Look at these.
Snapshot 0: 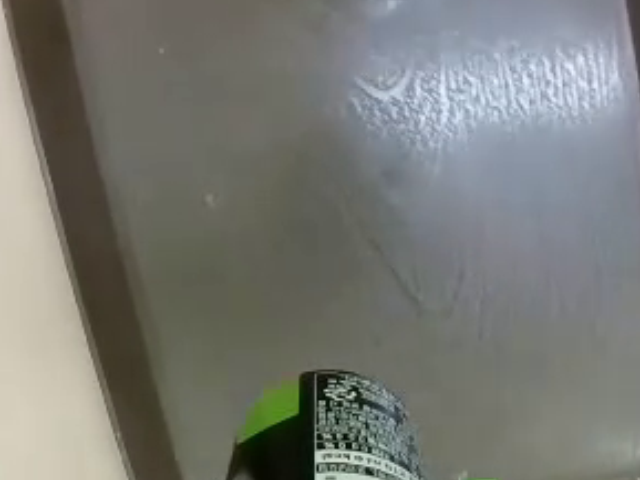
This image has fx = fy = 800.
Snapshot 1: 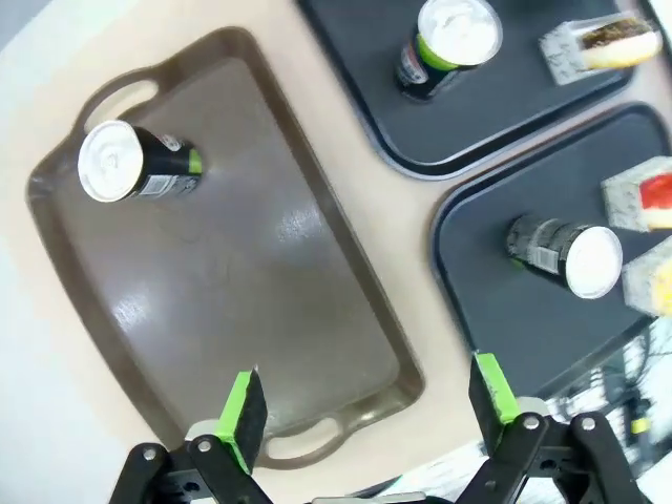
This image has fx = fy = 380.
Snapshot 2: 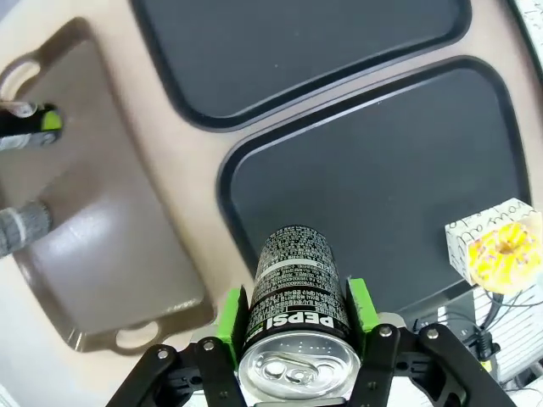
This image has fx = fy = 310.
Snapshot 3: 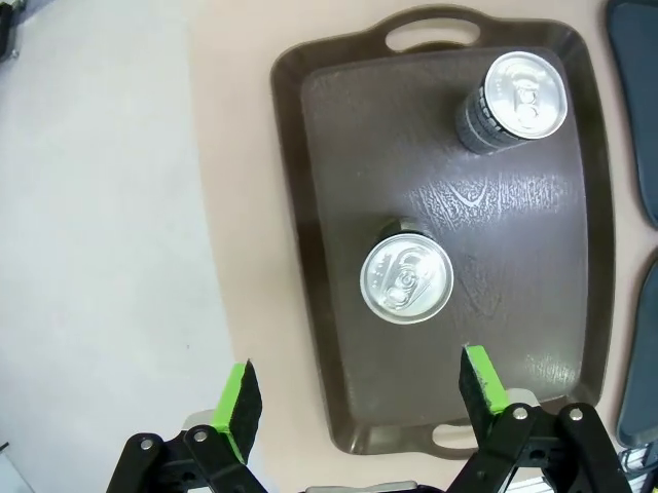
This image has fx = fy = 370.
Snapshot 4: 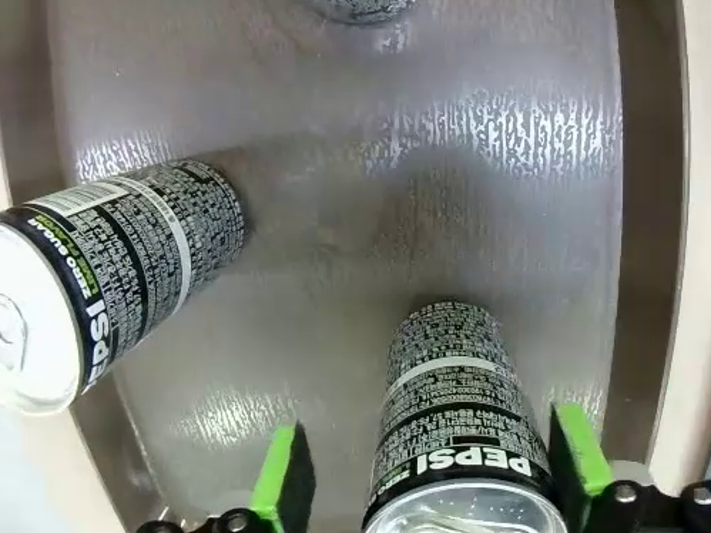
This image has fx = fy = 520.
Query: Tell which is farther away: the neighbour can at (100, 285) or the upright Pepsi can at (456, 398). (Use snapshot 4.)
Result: The upright Pepsi can.
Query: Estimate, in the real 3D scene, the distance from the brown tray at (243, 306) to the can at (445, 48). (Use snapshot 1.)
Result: 0.27 m.
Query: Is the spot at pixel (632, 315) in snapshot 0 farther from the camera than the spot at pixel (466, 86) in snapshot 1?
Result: Yes.
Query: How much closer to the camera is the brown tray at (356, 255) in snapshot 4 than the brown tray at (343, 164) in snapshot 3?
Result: 0.10 m.
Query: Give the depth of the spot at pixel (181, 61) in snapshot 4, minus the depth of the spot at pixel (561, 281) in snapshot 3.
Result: -0.11 m.
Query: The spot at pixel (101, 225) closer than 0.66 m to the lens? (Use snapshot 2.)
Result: Yes.
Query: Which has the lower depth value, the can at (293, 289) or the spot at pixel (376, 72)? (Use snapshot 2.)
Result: The can at (293, 289).
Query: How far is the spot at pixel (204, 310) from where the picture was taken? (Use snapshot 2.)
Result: 0.34 m.
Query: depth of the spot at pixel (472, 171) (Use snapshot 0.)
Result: 0.35 m.
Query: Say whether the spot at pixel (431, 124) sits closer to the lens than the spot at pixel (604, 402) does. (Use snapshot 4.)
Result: Yes.
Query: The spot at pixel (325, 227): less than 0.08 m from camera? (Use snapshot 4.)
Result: No.
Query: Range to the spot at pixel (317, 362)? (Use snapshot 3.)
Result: 0.33 m.
